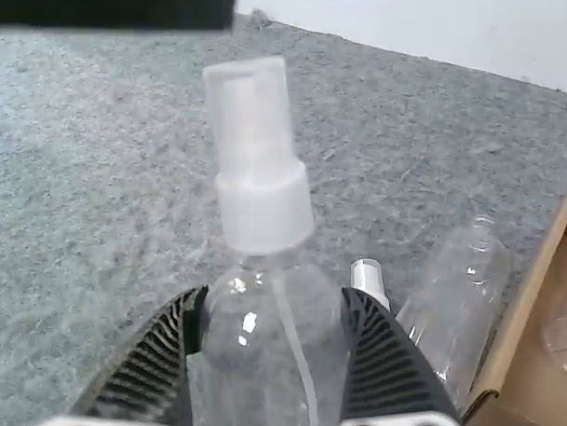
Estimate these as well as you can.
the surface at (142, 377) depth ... 3.4in.
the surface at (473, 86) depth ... 14.7in.
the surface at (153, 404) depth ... 3.2in.
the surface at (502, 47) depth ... 15.7in.
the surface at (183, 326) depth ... 4.2in.
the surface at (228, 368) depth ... 4.7in.
